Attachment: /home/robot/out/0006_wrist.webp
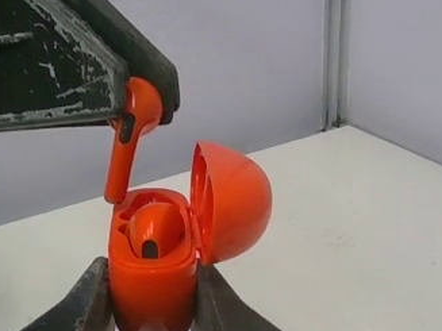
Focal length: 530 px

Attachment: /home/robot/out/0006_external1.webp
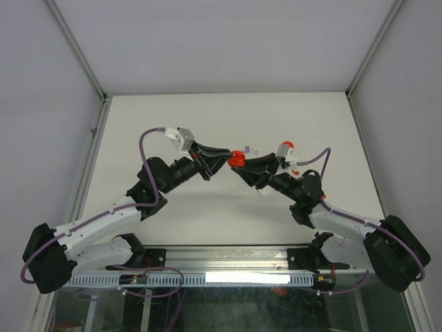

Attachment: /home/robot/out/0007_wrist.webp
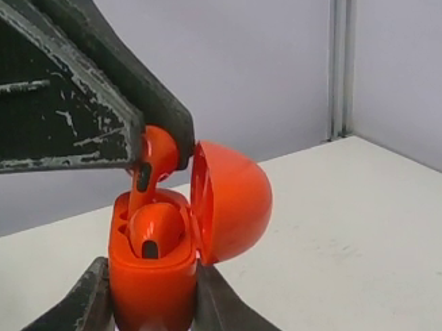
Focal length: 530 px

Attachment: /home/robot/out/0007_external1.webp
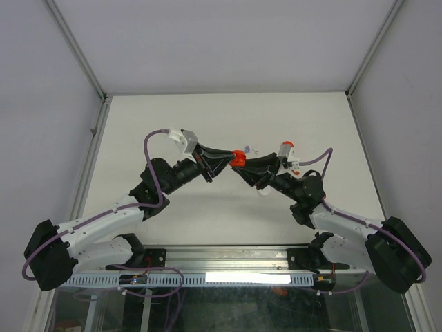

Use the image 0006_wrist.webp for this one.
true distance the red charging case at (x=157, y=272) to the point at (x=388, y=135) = 816 millimeters
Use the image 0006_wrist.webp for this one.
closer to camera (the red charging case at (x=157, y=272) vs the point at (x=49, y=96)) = the red charging case at (x=157, y=272)
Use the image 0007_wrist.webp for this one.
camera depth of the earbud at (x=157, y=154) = 131 millimeters
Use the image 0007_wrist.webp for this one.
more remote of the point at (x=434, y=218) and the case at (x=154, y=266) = the point at (x=434, y=218)
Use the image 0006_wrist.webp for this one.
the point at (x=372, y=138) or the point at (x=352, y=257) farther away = the point at (x=372, y=138)
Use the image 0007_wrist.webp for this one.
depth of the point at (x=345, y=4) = 893 millimeters
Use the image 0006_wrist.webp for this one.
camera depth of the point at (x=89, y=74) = 128 millimeters
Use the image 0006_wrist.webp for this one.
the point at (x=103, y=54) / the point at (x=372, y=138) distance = 780 millimeters
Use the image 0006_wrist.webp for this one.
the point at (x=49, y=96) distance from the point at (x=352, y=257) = 495 millimeters
